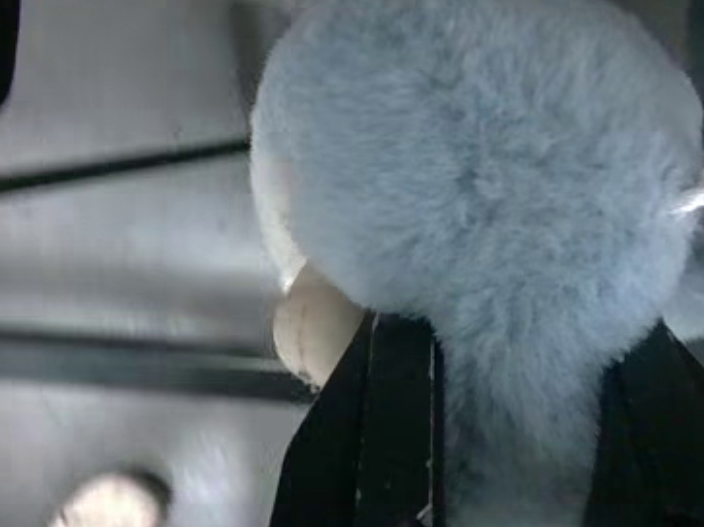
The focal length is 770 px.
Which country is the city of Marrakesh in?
Morocco

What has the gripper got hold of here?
A fluffy grey-blue object

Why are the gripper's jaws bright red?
The jaws aren't red, they're black.

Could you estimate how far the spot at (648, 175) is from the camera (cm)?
Looking through the camera, the spot at (648, 175) is about 7.2 centimetres away.

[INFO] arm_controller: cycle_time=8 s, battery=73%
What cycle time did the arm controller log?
The logged cycle time was 8 s.

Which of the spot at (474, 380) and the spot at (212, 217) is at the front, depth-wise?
In the comparison between the spot at (474, 380) and the spot at (212, 217), the closer to the camera is the spot at (474, 380).

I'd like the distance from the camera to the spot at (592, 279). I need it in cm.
The scene depth at the spot at (592, 279) is 7.3 centimetres.

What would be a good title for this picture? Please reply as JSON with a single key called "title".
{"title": "A Fuzzy Grey-Blue Ball Up Close"}

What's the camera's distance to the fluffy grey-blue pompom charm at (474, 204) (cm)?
The camera is separated from the fluffy grey-blue pompom charm at (474, 204) by 7.3 centimetres.

